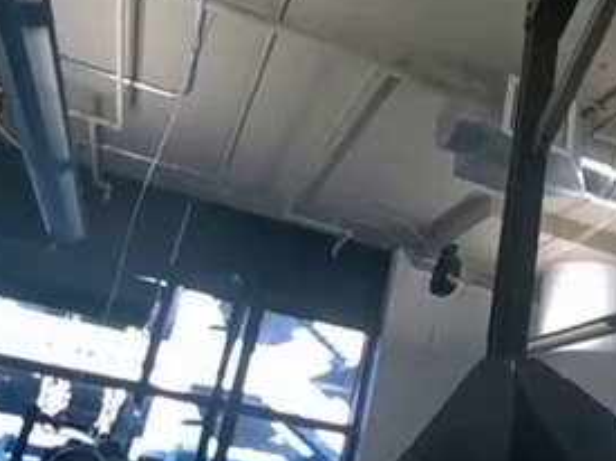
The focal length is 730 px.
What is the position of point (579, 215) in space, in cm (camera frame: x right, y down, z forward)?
(146.7, -8.3, 375.3)

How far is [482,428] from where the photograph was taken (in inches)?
3.03

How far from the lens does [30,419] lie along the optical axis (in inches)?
163.02

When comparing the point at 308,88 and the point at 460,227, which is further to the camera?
the point at 460,227

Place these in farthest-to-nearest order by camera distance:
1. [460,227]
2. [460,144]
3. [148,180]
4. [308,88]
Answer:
1. [148,180]
2. [460,227]
3. [308,88]
4. [460,144]

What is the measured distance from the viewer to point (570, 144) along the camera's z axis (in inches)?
116.51

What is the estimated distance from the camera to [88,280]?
4459 millimetres

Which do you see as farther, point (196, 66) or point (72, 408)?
point (72, 408)

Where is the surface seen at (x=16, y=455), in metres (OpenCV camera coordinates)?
(-1.466, 1.165, 4.060)

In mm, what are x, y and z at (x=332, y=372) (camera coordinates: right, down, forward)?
(165, 874, 4500)

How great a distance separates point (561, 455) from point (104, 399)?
14.531 ft

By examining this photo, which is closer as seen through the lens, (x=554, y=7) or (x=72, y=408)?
(x=554, y=7)

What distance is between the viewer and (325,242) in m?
4.755

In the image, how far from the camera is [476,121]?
301.6cm

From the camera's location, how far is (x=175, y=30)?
3.394 metres

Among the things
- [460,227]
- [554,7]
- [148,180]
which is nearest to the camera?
[554,7]

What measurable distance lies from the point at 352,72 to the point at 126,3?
3.255ft

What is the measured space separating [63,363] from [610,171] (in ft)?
10.139

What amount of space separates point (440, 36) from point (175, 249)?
2.293 meters

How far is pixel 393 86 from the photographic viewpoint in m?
3.335

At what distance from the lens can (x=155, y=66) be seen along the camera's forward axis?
367.2cm

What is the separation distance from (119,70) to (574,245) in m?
2.561

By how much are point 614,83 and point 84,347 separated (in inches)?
124.44
